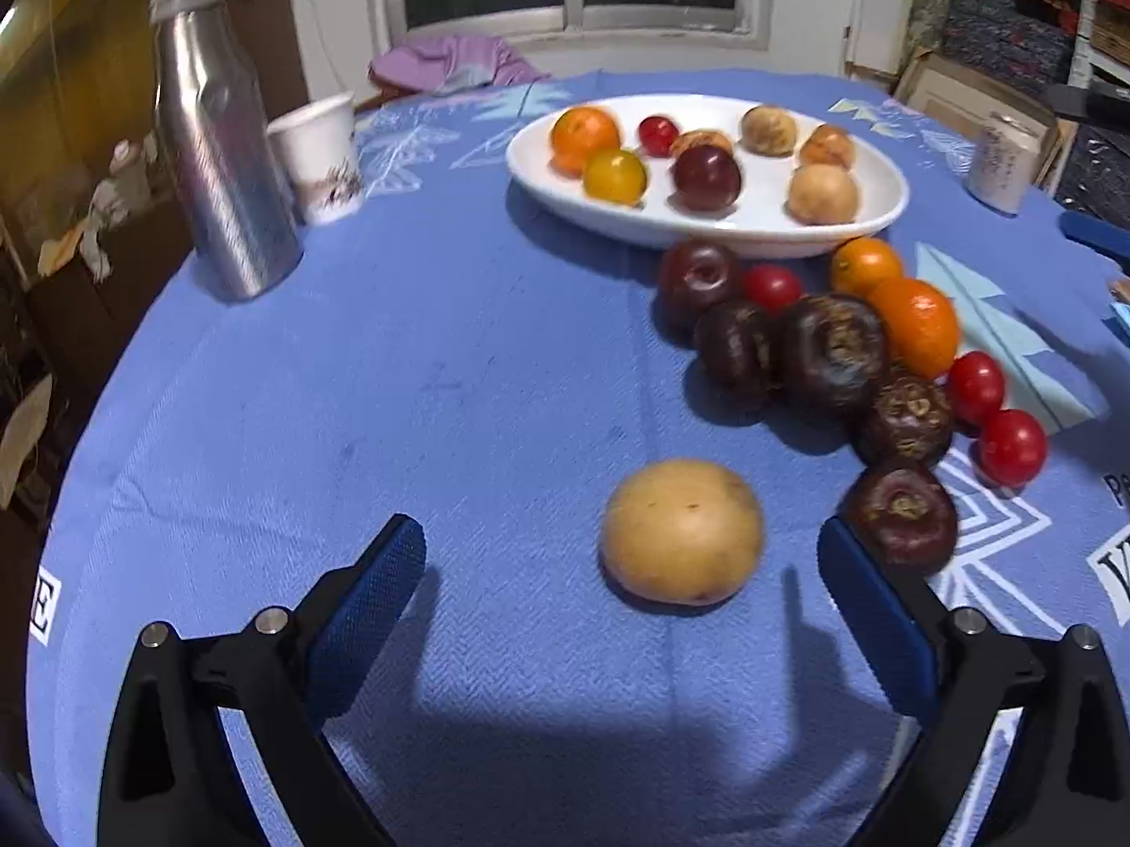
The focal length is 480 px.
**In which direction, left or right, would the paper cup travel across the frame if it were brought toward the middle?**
right

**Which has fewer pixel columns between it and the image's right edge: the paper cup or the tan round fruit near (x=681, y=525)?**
the tan round fruit

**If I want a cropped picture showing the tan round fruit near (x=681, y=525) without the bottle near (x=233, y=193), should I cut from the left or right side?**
left

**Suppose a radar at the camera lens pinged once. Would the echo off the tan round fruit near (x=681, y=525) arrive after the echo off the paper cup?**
no

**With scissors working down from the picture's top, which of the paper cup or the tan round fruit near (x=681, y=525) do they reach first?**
the paper cup

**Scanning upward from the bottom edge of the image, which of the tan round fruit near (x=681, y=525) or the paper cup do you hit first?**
the tan round fruit

